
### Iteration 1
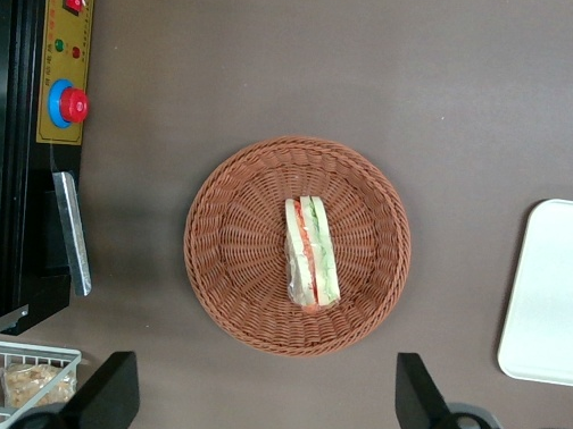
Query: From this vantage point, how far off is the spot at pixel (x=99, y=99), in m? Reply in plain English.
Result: Roughly 0.617m from the viewpoint.
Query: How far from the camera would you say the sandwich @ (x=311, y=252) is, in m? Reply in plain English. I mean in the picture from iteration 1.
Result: That's 0.554m.

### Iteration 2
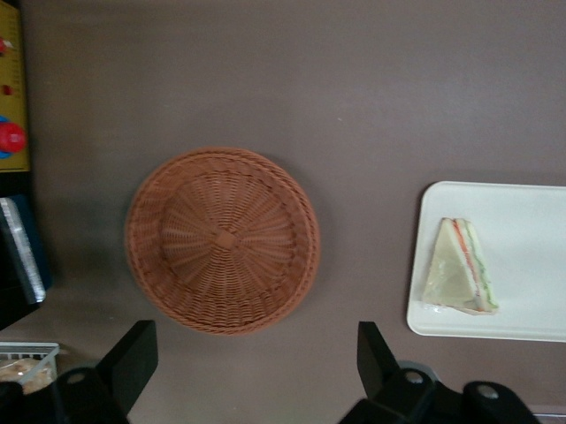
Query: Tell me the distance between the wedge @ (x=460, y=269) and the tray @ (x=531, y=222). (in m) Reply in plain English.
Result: Straight line: 0.134m.
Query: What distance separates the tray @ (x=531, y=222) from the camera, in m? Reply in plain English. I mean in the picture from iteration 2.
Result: 0.549m from the camera.
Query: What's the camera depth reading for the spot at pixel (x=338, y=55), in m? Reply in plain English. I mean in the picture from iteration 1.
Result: 0.583m or so.
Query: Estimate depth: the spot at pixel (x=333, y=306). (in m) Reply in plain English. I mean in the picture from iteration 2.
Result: That's 0.591m.
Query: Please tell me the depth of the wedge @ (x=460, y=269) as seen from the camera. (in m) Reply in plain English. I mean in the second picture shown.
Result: Depth: 0.566m.
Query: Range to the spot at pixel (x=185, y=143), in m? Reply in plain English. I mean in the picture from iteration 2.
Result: Around 0.540m.
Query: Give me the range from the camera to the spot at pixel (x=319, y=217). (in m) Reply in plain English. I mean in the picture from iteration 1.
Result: Its depth is about 0.574m.
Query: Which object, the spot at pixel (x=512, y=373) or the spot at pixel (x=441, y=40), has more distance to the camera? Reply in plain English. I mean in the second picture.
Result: It's the spot at pixel (x=512, y=373).
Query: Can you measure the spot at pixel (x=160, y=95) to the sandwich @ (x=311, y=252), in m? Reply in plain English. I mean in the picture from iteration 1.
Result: Approximately 0.298m.
